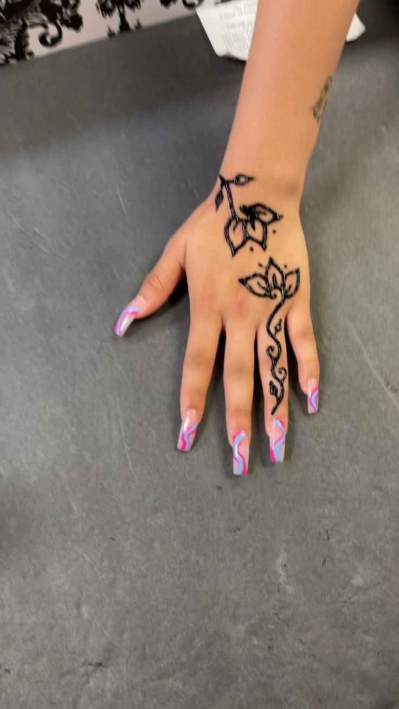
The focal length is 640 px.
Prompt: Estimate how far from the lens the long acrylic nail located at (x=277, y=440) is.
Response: 40.4 cm

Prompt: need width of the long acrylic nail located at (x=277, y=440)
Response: 0.9 cm

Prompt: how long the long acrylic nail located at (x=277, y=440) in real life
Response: 2.8 cm

